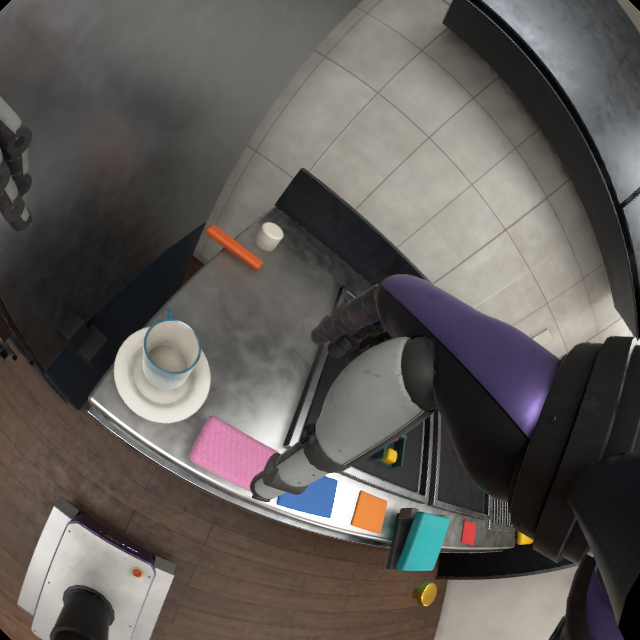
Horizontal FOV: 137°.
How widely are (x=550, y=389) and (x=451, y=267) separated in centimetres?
144.0

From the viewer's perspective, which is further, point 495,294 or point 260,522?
point 495,294

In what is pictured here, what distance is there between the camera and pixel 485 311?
55.96 inches

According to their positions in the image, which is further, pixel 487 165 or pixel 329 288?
pixel 487 165

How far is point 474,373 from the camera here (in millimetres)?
89

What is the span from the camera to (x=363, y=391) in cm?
12.9

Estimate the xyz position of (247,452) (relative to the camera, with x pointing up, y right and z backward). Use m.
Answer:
(-0.230, -0.126, -0.414)

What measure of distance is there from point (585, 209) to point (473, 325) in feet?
4.88

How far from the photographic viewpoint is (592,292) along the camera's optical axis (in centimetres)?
105.9

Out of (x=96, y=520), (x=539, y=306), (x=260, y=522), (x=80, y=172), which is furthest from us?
(x=539, y=306)

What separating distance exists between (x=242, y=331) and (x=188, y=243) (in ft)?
2.58

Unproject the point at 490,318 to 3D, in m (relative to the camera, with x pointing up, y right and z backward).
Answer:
(0.001, 0.078, -0.106)

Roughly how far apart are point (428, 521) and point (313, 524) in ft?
0.96

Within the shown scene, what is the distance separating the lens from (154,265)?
89.3 centimetres

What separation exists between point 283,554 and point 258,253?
1.50 m

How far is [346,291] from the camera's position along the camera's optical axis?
33.51 inches

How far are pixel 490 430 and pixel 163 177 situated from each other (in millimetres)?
781

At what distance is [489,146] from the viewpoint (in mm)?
855

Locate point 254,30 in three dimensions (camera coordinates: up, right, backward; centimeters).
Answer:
(62.2, -14.1, -31.8)

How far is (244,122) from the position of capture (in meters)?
0.68

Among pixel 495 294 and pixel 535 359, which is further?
pixel 495 294

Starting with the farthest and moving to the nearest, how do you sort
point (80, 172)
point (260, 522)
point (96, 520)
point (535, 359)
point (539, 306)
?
point (539, 306)
point (260, 522)
point (96, 520)
point (80, 172)
point (535, 359)

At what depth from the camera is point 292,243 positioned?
0.85 metres
